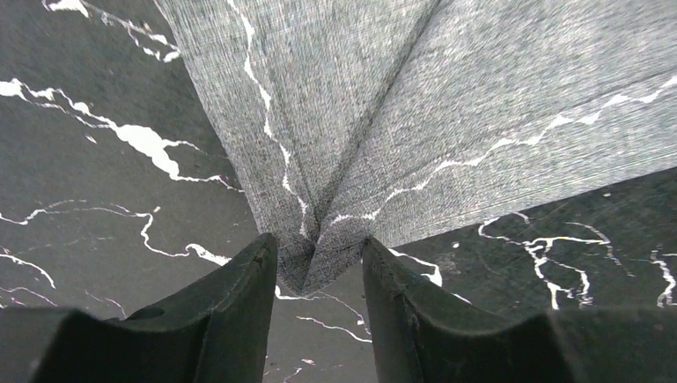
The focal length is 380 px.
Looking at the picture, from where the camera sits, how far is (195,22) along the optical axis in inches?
4.84

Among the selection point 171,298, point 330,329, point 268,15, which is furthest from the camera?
point 330,329

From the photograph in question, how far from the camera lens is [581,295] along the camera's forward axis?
0.197 m

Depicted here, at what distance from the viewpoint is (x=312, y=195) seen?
5.98 inches

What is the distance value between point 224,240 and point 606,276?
0.188 meters

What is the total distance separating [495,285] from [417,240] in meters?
0.050

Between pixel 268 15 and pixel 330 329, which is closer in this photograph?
pixel 268 15

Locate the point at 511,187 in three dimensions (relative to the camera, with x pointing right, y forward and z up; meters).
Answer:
(0.068, 0.151, 0.001)

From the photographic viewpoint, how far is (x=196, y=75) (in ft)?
0.425

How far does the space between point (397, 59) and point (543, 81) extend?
55mm

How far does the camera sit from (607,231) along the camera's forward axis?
0.182 metres

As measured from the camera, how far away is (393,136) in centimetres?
14.2

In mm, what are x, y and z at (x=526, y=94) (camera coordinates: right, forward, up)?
(69, 142, 36)

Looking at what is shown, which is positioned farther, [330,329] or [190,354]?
[330,329]

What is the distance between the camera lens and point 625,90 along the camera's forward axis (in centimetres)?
14.4

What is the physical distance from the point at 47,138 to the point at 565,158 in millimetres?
199

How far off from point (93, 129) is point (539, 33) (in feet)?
0.547

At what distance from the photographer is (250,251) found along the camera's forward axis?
4.82 inches

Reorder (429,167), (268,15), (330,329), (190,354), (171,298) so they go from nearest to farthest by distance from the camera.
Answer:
(190,354) < (171,298) < (268,15) < (429,167) < (330,329)

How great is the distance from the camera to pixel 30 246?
15.9cm

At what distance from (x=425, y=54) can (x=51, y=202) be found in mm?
158

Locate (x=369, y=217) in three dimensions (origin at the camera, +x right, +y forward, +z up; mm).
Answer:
(12, 151, -10)
